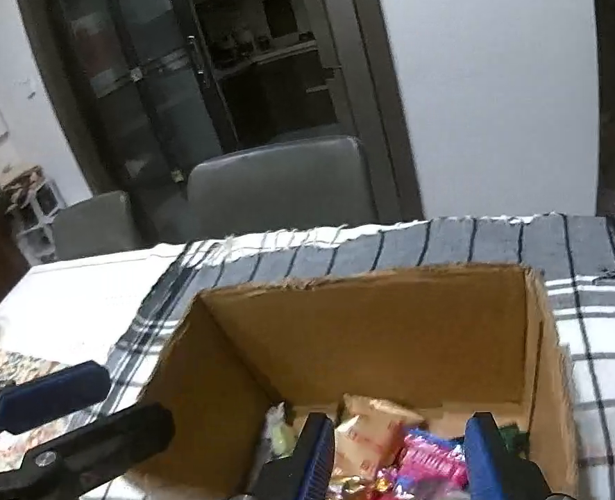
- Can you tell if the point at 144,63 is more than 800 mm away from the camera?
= yep
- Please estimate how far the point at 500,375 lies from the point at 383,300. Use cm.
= 11.0
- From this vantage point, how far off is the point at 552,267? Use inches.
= 16.6
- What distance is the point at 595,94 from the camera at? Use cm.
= 98.7
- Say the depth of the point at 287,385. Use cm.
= 35.0
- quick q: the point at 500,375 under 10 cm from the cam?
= nope
